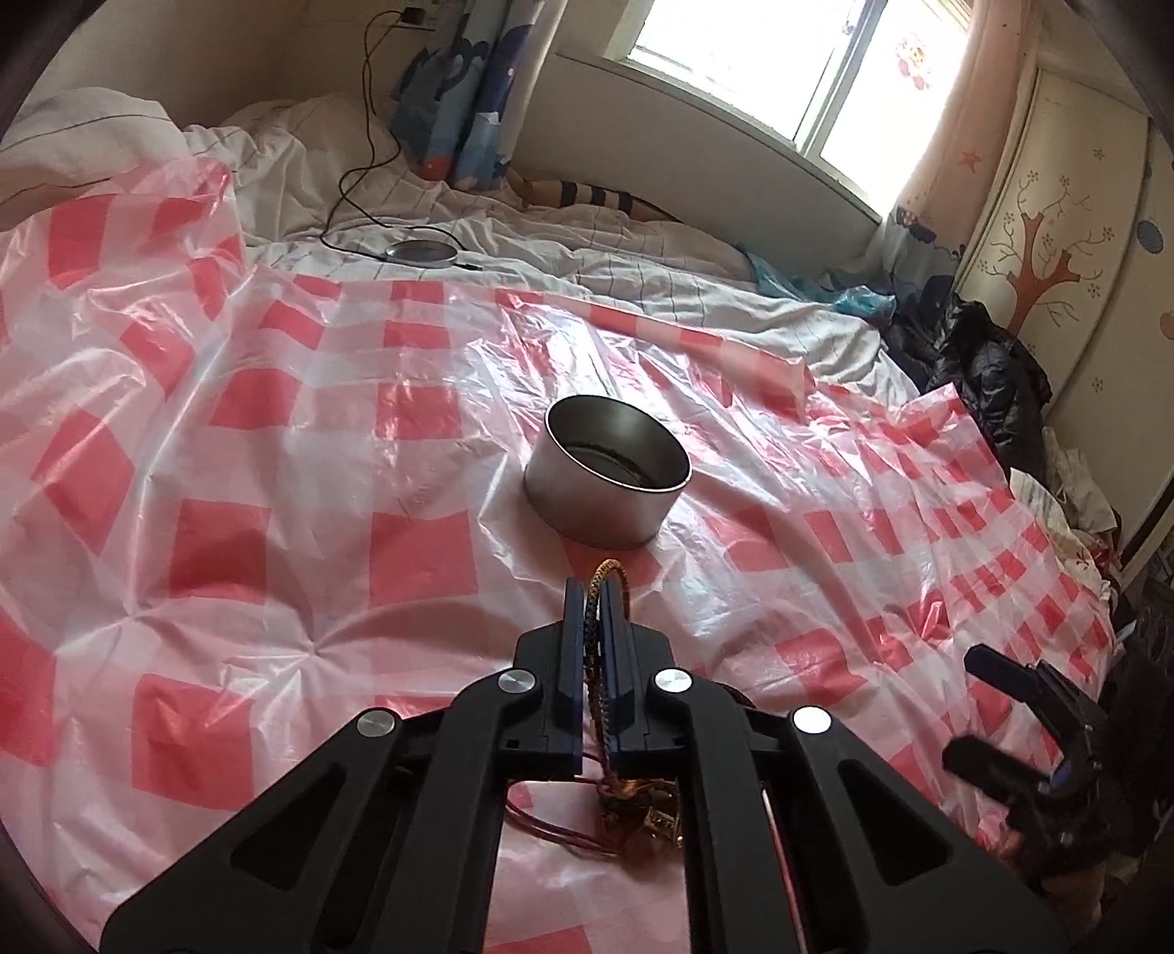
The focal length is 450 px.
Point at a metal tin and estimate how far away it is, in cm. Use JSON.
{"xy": [601, 448], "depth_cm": 32.5}
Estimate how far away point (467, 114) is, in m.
0.622
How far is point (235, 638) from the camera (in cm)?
15.1
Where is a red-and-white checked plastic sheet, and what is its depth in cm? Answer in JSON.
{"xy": [271, 521], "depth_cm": 18.9}
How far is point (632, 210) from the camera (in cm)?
96.5
